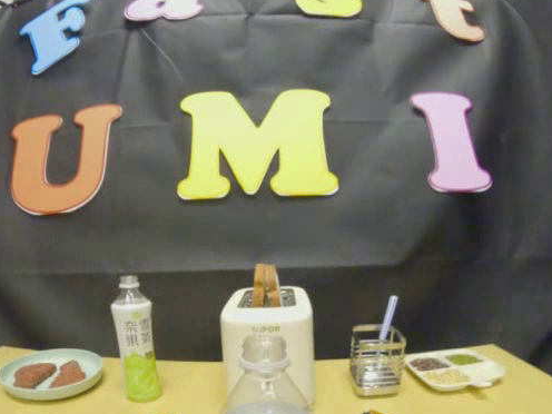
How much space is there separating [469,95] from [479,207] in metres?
0.351

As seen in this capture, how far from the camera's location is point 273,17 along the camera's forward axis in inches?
32.35

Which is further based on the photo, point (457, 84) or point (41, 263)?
point (457, 84)

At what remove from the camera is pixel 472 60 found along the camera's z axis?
82.9 cm

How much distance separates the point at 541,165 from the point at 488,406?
0.747 metres

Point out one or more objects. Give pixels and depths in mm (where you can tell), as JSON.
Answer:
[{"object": "divided snack tray", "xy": [455, 370], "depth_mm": 487}, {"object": "white toaster", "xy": [298, 341], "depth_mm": 405}, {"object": "plate", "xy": [50, 374], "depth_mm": 462}, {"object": "wire holder", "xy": [377, 360]}]

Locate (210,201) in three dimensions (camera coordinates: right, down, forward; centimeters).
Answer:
(-13.1, -1.4, 72.4)

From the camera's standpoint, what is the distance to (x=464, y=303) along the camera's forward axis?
714mm

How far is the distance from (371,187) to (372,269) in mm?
199

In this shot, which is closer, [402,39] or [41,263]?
[41,263]

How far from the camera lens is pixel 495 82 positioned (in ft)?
2.666

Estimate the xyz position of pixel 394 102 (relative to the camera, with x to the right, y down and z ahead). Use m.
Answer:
(0.276, -0.297, 0.794)

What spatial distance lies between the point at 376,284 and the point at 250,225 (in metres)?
0.295

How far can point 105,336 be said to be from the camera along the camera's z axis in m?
0.653

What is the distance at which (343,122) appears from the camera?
0.776m

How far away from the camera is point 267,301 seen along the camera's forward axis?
1.615ft

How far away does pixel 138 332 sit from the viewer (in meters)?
0.451
